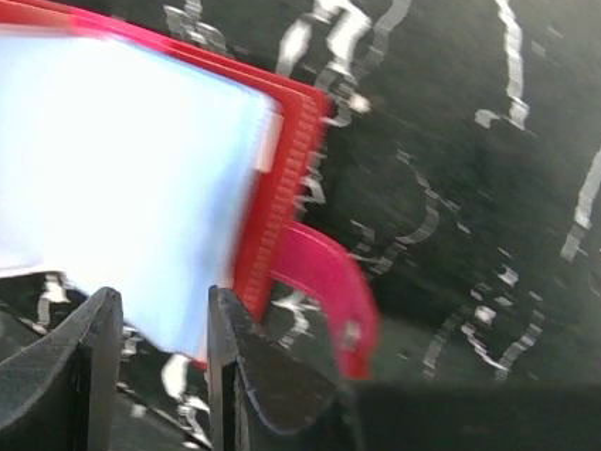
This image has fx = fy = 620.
Question: Please report the distance between the lens and the spot at (396, 236).
A: 0.431 metres
B: 0.197 metres
C: 0.090 metres
Answer: B

Question: how far between the spot at (288, 14) and the spot at (459, 2)
A: 0.048 metres
B: 0.034 metres
Answer: A

Question: What distance is the spot at (379, 231) from the camera at?
A: 0.198 metres
B: 0.656 metres
C: 0.361 metres
Answer: A

Question: Compute the depth of the spot at (180, 114) in camera coordinates.
A: 0.043 metres
B: 0.071 metres
C: 0.116 metres
D: 0.189 metres
Answer: D

Question: What's the depth to the spot at (288, 14)?
A: 0.108 metres
B: 0.189 metres
C: 0.331 metres
Answer: B

Question: How far away does the spot at (459, 2) sit from the point where this was shot?
A: 0.175 metres
B: 0.327 metres
Answer: A

